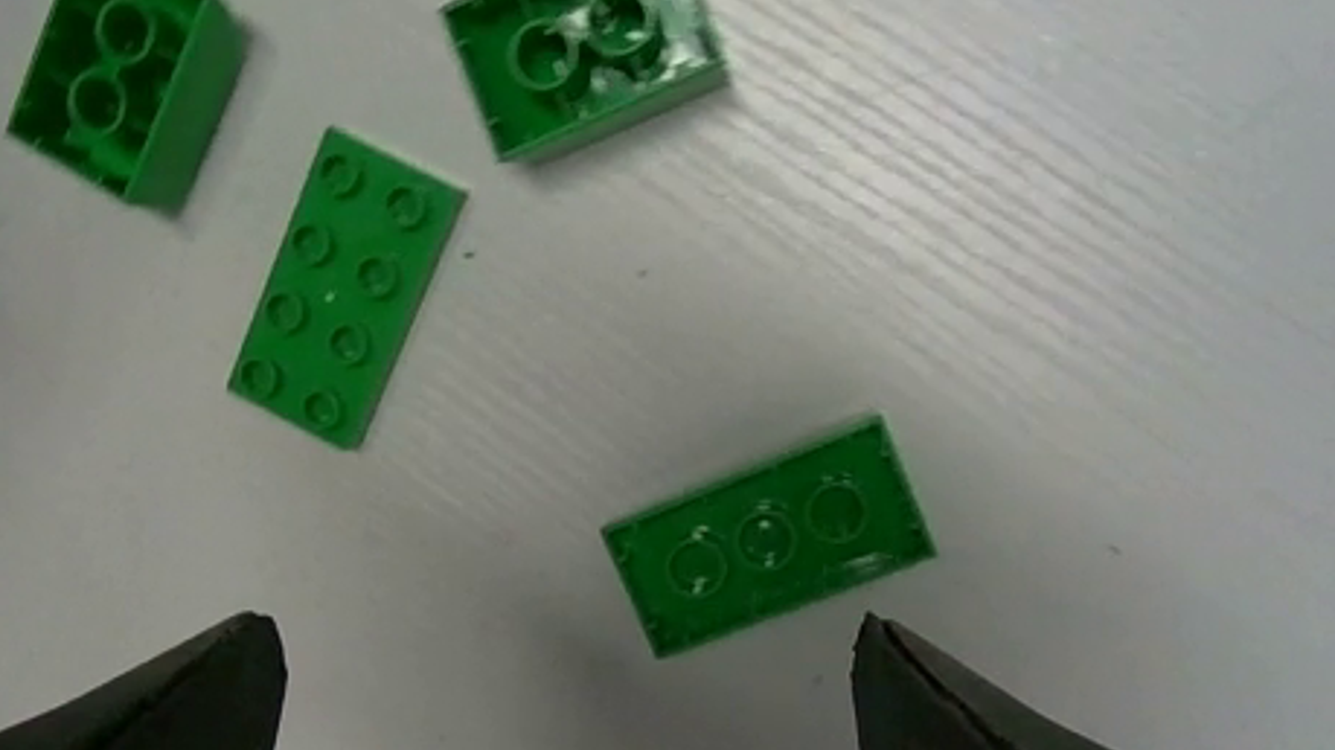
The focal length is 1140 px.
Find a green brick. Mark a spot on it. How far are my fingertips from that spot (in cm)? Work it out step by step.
Where the fingertips would meet: pixel (566, 644), depth ≈ 14.9 cm
Green brick: pixel (370, 225), depth ≈ 24.4 cm
Forward = object depth − fingertip depth = 24.4 − 14.9 = 9.5 cm
Right of the fingertips ≈ -4.6 cm
Down from the fingertips ≈ -7.9 cm
Distance = √(forward² + right² + down²) = √(9.5² + (-4.6)² + (-7.9)²) = 13.2 cm
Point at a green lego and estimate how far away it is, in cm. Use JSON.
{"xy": [597, 36], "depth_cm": 21.8}
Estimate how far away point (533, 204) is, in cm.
24.6
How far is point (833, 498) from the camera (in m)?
0.24
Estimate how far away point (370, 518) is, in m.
0.27
